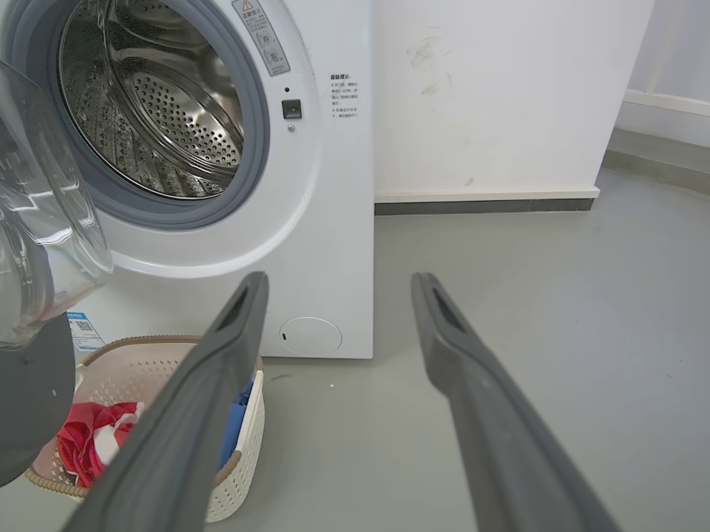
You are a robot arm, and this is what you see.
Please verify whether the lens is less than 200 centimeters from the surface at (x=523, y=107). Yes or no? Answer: yes
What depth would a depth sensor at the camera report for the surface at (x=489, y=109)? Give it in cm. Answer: The surface at (x=489, y=109) appears at a camera distance of 96.7 centimeters.
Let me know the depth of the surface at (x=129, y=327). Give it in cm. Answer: The surface at (x=129, y=327) has a depth from the camera of 65.7 centimeters.
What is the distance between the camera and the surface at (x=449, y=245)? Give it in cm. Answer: The distance from the camera to the surface at (x=449, y=245) is 102.4 centimeters.
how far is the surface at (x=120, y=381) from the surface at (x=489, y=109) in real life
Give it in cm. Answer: The vector from the surface at (x=489, y=109) to the surface at (x=120, y=381) has a length of 102.5 centimeters.
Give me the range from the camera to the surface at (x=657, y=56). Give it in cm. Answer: The camera is separated from the surface at (x=657, y=56) by 125.3 centimeters.
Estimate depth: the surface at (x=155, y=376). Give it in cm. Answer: From the viewpoint of this photo, the surface at (x=155, y=376) is 61.0 centimeters away.
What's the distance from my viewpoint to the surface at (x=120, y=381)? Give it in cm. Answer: The z-distance from the camera to the surface at (x=120, y=381) is 58.5 centimeters.
